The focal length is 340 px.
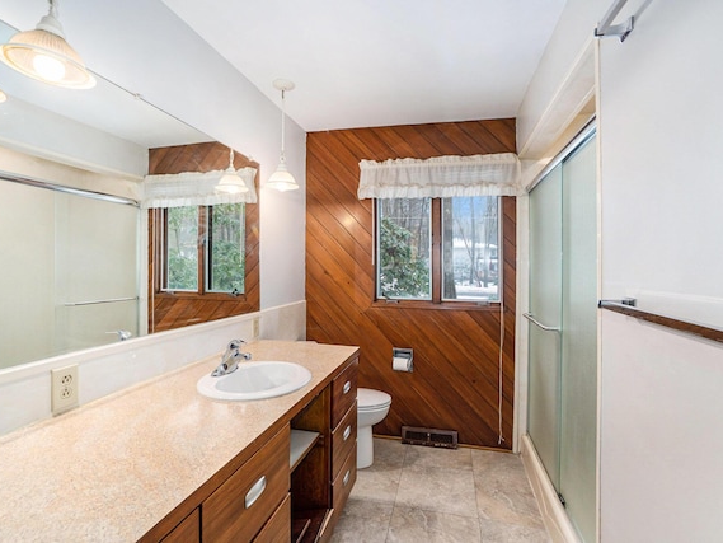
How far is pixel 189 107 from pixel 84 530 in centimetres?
162

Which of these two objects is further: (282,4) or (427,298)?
(427,298)

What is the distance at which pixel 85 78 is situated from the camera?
3.17ft

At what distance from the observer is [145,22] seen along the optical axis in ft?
4.51

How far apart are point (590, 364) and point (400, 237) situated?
1652 millimetres

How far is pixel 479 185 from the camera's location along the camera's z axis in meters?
2.41

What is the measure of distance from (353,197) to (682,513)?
2.41 m

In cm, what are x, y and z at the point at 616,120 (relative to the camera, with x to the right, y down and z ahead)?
(72, -43, 94)

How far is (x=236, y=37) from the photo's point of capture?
1.66m

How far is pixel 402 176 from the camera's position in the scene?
8.39 ft

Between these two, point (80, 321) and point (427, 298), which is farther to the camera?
point (427, 298)

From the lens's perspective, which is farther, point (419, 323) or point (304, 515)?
point (419, 323)

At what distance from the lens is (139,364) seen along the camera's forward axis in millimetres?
1334

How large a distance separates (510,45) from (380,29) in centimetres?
66

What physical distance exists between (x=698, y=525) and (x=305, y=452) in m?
1.14

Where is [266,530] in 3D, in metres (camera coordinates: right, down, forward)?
(-0.28, 0.76, 1.00)

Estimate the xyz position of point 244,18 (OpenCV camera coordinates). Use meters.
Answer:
(-0.52, -1.13, 1.53)

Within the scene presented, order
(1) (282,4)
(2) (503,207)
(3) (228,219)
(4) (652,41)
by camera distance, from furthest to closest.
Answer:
1. (2) (503,207)
2. (3) (228,219)
3. (1) (282,4)
4. (4) (652,41)

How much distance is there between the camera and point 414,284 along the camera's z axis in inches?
106

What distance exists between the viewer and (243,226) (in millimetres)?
2003

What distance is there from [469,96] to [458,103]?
11cm

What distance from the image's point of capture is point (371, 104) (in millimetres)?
2296

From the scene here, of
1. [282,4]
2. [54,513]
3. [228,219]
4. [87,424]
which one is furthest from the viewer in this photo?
[228,219]
